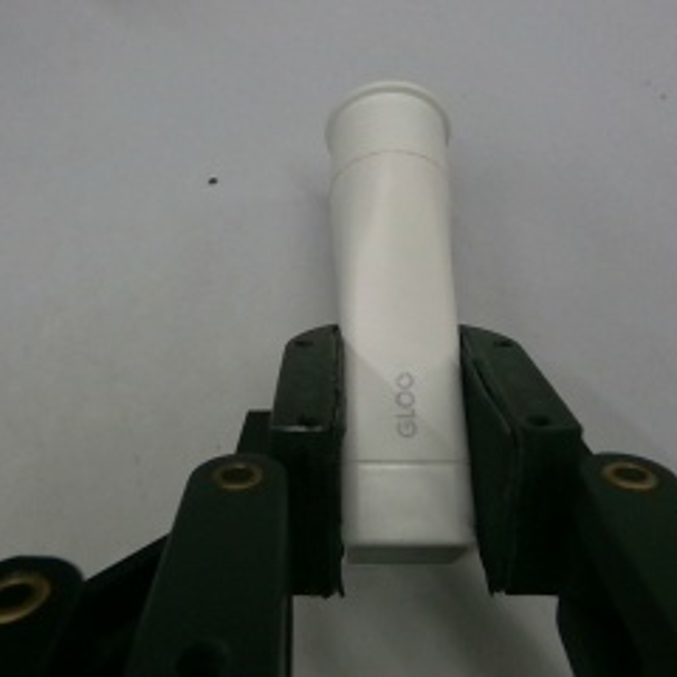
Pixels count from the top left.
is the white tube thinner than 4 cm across Yes.
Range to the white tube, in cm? 7.7 cm.
